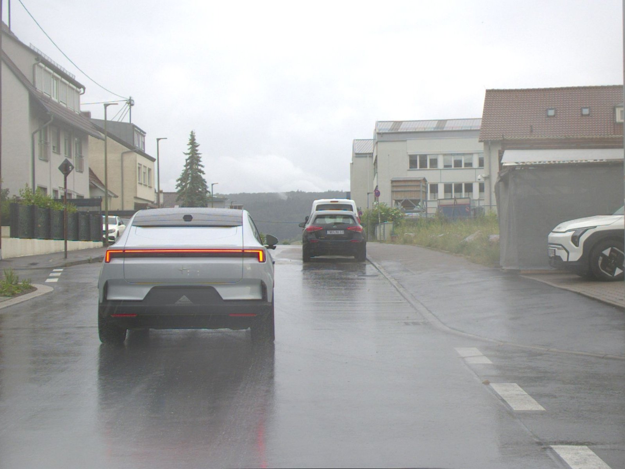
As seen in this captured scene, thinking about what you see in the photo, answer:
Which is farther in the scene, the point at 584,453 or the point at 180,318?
the point at 180,318

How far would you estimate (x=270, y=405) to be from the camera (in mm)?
14206

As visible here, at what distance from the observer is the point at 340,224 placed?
36812mm

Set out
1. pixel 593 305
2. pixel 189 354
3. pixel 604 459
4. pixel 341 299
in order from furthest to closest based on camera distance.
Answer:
pixel 341 299 > pixel 593 305 > pixel 189 354 > pixel 604 459

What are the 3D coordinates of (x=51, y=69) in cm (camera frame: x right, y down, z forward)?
(-1229, -769, 6307)

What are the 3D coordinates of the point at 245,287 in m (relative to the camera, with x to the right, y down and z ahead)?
(-0.71, 0.56, 14.25)

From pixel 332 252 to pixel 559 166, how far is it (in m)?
15.7

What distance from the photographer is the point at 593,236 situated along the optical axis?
2180 centimetres

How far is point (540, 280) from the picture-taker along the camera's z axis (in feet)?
74.0

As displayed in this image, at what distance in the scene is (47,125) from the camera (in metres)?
61.3

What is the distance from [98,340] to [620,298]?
7314 millimetres

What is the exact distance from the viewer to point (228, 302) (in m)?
14.1

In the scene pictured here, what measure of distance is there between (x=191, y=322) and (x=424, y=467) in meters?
6.73

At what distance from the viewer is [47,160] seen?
6160 cm

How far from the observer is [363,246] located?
122 feet

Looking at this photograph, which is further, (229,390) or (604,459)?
(229,390)

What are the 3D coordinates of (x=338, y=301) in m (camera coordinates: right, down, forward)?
(0.71, 1.84, 36.99)

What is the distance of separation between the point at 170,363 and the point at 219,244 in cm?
134

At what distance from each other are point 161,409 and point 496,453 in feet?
20.7

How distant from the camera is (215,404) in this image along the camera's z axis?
46.3ft

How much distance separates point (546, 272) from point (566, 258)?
97.7 inches

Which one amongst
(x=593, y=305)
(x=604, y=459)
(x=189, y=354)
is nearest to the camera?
(x=604, y=459)
